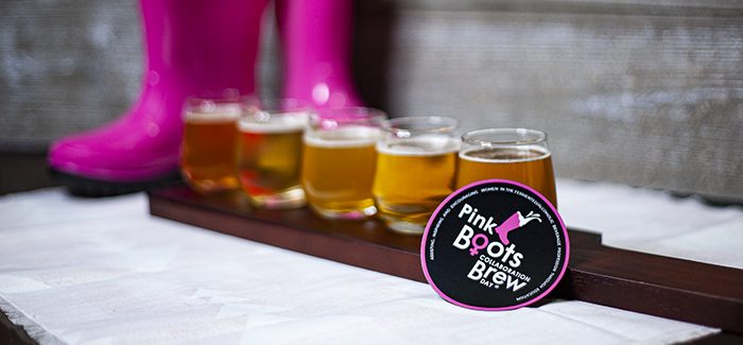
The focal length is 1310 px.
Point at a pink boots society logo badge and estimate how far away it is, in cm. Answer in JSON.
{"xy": [495, 246], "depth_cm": 86.5}
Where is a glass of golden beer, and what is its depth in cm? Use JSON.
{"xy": [414, 170], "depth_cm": 94.5}
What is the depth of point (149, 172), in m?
1.32
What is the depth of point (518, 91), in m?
1.40
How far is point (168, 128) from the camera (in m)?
1.34
